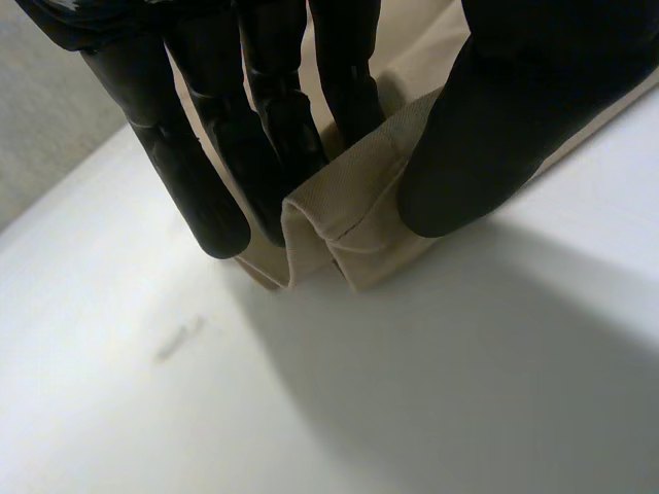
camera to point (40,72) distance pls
Close to 55.8 cm.
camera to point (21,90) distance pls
Close to 55.5 cm.
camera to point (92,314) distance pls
Close to 23.8 cm.
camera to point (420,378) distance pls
Close to 11.4 cm.
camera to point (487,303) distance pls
Close to 11.8 cm.
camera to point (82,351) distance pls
Close to 21.5 cm.
